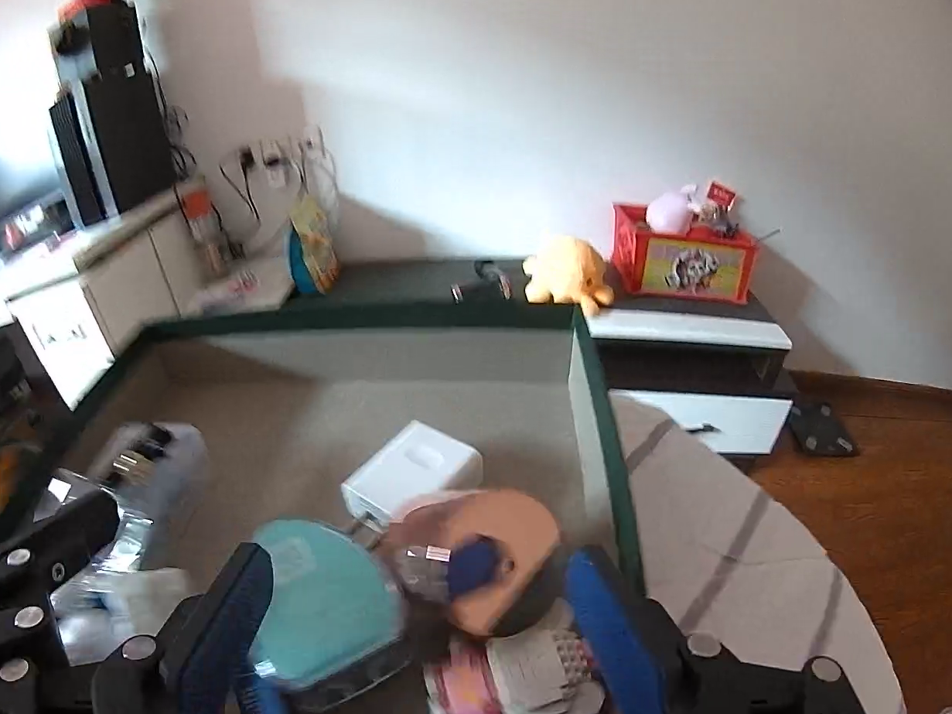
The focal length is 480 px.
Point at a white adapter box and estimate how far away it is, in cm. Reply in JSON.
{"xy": [415, 476], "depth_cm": 20.3}
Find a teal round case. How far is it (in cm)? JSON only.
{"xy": [321, 596], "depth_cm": 15.3}
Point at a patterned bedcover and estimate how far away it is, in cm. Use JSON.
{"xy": [759, 541], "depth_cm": 17.6}
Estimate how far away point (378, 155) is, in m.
1.05
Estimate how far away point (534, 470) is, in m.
0.23
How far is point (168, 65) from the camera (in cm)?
87.9
